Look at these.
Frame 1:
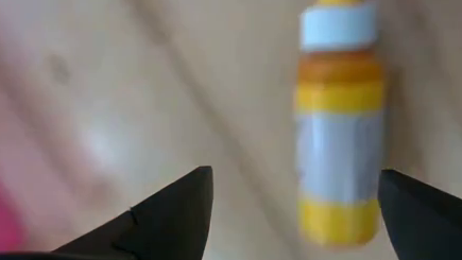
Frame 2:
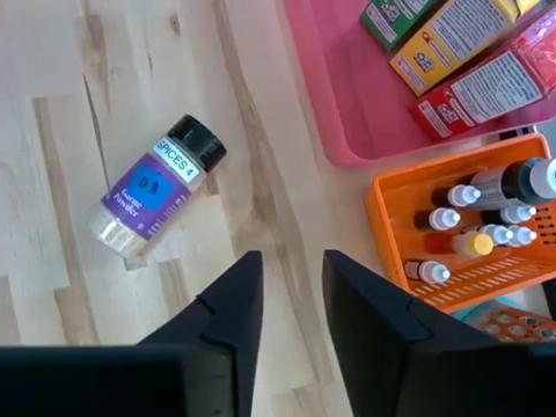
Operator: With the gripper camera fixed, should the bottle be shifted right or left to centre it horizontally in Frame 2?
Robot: Right
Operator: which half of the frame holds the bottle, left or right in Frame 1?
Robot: Right
